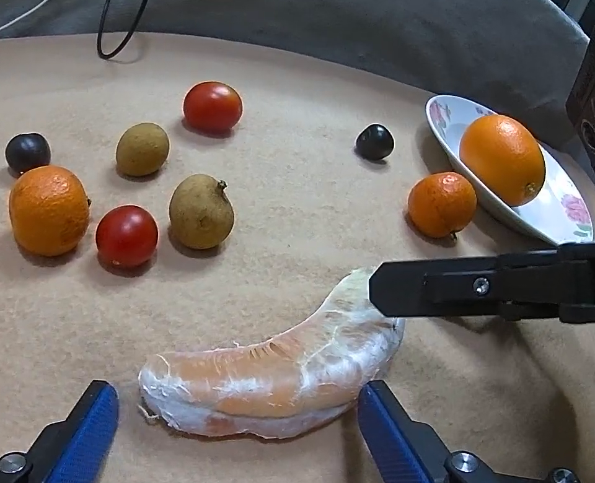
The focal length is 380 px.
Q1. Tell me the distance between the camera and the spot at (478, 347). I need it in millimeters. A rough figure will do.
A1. 167 millimeters

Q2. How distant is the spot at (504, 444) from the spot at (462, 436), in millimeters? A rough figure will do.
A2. 27 millimeters

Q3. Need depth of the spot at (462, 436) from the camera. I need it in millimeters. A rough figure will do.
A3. 133 millimeters

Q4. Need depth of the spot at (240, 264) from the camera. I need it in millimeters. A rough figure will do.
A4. 155 millimeters

